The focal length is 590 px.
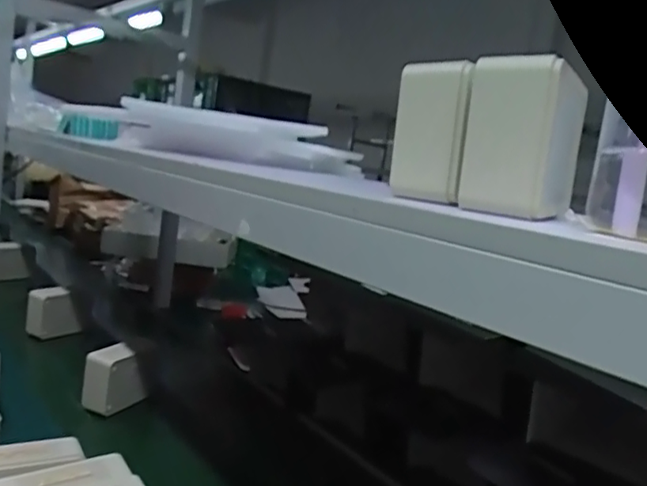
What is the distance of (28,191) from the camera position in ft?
8.26

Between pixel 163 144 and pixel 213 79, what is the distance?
1.75 m

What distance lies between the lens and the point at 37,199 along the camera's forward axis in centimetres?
261.3

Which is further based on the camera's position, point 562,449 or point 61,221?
point 61,221

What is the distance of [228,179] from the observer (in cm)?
53.8

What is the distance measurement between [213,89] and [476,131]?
2380 millimetres

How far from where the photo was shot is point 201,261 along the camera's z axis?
163.9cm

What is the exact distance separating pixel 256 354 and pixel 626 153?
911mm

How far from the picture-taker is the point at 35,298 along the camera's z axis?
124.7 cm

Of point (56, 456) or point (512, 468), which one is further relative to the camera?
point (512, 468)

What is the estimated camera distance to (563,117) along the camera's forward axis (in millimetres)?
393

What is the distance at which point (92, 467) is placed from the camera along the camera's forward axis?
645 millimetres

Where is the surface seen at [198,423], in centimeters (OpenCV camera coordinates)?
(-24.9, 35.7, 116.4)

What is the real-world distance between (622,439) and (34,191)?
2.45 m

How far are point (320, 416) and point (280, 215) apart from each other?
63.3 centimetres

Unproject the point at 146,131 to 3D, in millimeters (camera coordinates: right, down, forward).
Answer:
(-290, -182, 961)

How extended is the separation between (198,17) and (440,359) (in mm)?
1126

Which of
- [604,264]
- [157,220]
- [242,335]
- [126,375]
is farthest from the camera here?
[157,220]

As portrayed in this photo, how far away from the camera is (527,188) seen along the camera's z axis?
37.4cm

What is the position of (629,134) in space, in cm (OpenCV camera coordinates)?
(18.1, -6.4, 34.5)

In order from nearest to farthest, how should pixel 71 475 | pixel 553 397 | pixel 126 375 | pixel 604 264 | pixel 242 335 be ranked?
1. pixel 604 264
2. pixel 71 475
3. pixel 553 397
4. pixel 126 375
5. pixel 242 335

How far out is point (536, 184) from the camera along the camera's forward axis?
1.225 ft

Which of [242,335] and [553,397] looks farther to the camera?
[242,335]
